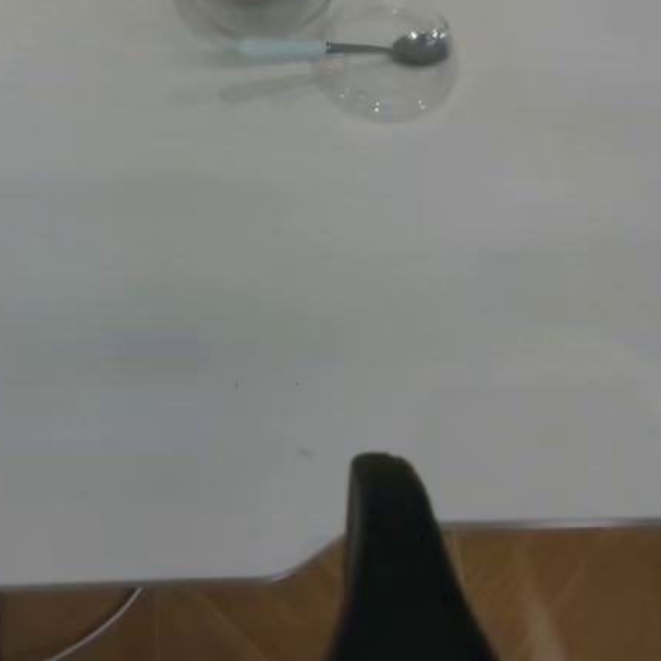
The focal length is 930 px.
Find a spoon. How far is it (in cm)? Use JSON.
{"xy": [419, 47], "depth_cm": 58.6}
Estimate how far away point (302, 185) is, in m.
0.545
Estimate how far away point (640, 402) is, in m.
0.500
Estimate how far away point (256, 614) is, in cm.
121.4
